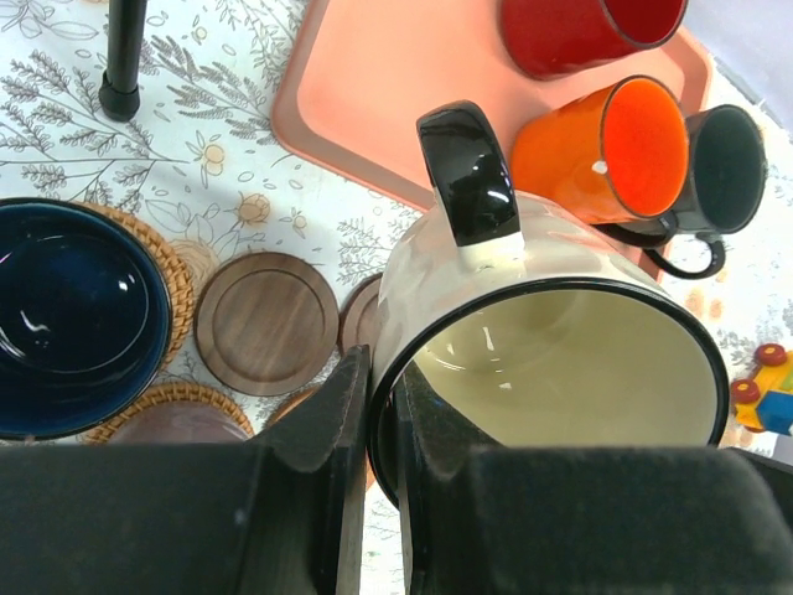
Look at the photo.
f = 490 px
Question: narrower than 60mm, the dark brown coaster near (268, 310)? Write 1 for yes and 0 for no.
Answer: 0

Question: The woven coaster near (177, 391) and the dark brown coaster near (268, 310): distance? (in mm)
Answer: 70

